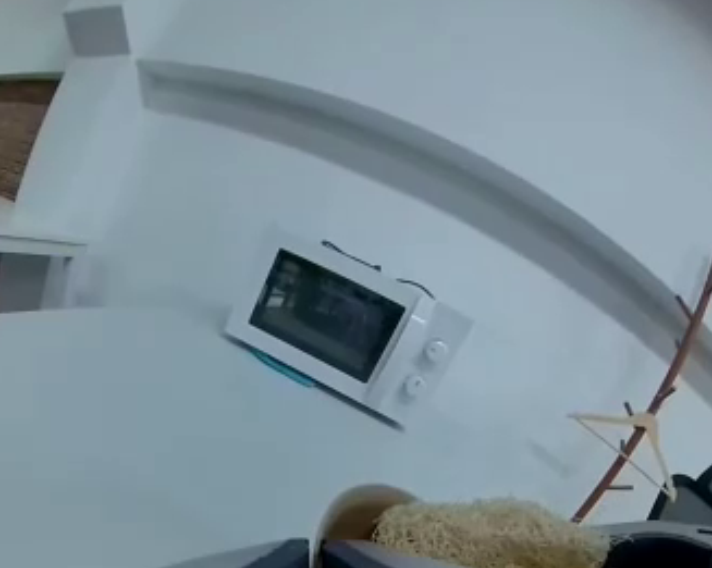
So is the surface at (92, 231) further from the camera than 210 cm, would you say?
No
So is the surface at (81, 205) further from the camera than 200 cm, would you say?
No
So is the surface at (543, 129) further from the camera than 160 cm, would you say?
No
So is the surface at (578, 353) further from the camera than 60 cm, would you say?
Yes
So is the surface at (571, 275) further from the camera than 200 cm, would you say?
No
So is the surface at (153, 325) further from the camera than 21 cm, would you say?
Yes
